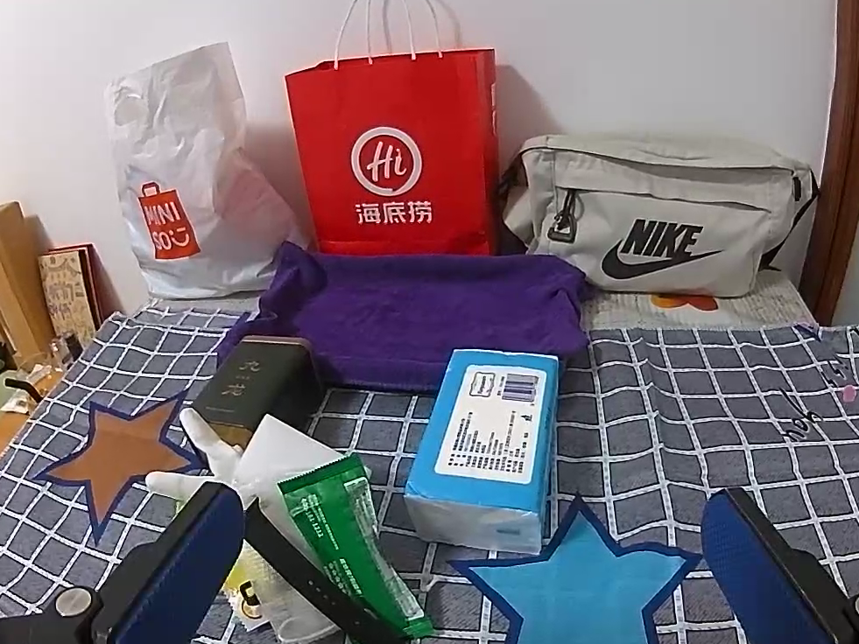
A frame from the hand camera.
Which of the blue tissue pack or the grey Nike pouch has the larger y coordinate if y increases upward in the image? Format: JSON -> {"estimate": "the grey Nike pouch"}
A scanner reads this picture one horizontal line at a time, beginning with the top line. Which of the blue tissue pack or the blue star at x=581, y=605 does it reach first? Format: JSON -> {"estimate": "the blue tissue pack"}
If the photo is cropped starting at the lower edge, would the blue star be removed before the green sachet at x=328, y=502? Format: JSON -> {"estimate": "yes"}
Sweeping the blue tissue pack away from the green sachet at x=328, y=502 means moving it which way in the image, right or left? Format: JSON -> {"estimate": "right"}
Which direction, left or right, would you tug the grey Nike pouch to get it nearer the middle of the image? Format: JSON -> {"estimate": "left"}
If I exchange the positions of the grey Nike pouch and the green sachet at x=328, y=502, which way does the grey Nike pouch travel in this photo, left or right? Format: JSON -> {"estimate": "left"}
